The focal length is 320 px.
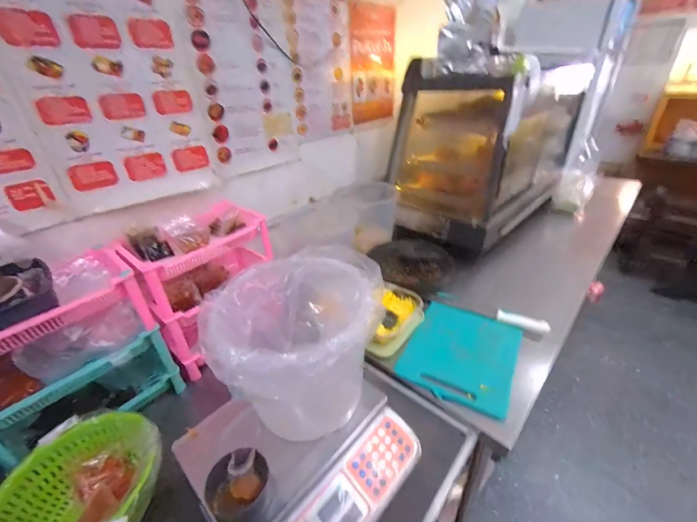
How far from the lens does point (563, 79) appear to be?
4.684ft

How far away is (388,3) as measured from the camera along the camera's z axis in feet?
3.558

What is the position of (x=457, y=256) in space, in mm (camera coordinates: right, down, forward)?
(383, -17, 1108)

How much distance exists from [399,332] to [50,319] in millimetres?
693

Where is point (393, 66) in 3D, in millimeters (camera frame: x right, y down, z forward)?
(181, -780, 1265)

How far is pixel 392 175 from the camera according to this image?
49.85 inches

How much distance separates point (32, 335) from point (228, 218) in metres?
0.441

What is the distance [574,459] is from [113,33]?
1965 mm

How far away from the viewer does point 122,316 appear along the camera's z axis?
671 millimetres

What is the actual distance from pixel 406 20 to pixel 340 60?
0.345 meters

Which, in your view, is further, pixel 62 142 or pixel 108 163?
pixel 108 163

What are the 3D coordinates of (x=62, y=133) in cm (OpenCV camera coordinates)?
(-54.7, -24.5, 60.5)

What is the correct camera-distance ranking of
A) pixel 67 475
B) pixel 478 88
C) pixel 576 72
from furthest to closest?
pixel 576 72 > pixel 478 88 > pixel 67 475

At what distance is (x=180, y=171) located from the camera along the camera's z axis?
0.793 metres

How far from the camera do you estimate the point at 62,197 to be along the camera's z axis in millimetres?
668

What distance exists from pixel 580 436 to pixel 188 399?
1589 millimetres

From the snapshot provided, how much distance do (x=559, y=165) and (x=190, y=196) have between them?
158.1 cm

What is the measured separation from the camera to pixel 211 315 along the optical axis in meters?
0.486

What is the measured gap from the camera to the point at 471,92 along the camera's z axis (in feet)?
3.461

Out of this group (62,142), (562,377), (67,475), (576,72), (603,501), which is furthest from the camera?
(562,377)

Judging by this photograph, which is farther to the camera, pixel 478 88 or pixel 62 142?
pixel 478 88

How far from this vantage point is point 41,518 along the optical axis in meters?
0.514
